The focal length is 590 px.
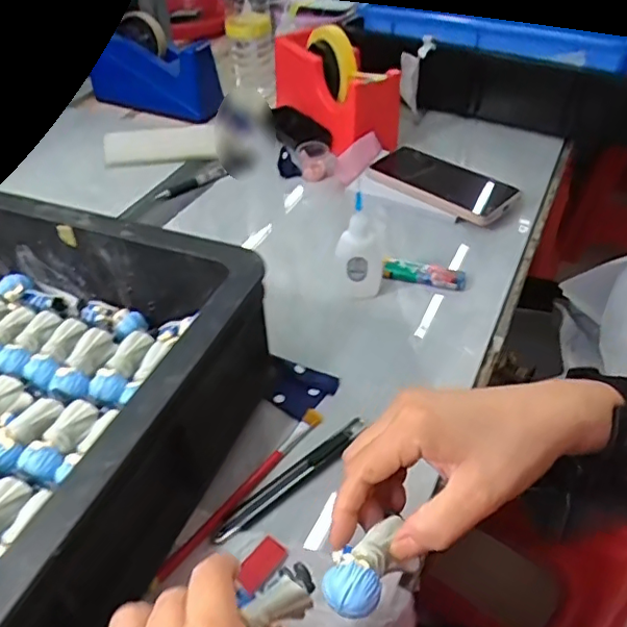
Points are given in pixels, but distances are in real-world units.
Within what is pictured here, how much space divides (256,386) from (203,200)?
0.279 metres

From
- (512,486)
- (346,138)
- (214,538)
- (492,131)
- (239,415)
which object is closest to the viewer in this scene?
(512,486)

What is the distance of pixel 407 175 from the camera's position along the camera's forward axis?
24.28 inches

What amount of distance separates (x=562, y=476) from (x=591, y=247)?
28.35 inches

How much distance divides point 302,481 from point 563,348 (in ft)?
1.223

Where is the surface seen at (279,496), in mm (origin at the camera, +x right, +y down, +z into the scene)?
(-22, 119, 383)

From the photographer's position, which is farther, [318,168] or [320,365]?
[318,168]

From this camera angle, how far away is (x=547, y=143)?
54.2cm

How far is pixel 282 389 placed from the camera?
442 millimetres

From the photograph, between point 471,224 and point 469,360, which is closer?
point 469,360

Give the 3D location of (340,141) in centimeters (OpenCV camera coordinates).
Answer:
(3.0, -19.6, 66.4)

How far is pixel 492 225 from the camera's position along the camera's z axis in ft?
1.704

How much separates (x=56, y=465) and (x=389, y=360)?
24.5cm

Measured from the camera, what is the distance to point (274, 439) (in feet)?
1.369

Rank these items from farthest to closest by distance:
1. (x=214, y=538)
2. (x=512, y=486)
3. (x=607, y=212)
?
1. (x=607, y=212)
2. (x=214, y=538)
3. (x=512, y=486)

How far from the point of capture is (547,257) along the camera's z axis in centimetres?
98.6

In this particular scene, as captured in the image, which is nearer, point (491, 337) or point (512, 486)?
point (512, 486)

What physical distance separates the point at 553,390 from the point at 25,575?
260 millimetres

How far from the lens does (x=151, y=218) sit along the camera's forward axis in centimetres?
62.6

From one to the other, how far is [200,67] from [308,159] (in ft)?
0.812

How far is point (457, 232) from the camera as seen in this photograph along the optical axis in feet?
1.760

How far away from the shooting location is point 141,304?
17.51 inches

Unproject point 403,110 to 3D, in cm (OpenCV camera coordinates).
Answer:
(10.4, -23.4, 67.6)
